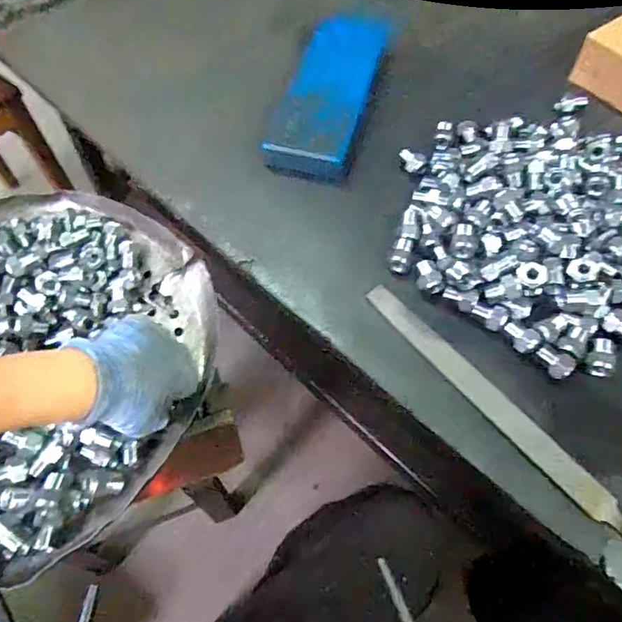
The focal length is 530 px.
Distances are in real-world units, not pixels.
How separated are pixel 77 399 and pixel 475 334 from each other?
323 mm

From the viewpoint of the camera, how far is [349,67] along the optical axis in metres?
0.613

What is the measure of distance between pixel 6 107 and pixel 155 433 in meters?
0.704

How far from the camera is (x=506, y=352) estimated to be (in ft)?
1.480

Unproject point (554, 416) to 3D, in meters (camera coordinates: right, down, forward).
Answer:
(0.199, 0.086, 0.435)

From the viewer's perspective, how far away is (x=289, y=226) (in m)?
0.539

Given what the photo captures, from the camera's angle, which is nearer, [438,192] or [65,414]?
[65,414]

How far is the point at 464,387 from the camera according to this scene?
1.477 ft

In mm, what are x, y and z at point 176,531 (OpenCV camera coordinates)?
(-239, 391, 934)

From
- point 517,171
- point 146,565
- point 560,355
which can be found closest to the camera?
point 560,355

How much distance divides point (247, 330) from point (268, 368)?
0.084 m

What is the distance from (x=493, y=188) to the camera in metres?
0.493

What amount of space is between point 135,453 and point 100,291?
181mm

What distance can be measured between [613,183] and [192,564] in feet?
2.823

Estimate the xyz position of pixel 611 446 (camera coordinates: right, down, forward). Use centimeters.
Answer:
(23.7, 10.7, 42.2)

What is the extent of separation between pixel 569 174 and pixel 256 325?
0.636 m

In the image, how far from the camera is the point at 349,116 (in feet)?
1.907

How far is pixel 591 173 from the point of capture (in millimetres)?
503

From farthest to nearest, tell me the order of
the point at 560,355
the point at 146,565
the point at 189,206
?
the point at 146,565, the point at 189,206, the point at 560,355

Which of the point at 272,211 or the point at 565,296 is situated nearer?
the point at 565,296

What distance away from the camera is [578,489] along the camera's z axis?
1.322 feet

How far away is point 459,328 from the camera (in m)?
0.468

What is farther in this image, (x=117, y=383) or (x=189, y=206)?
(x=189, y=206)
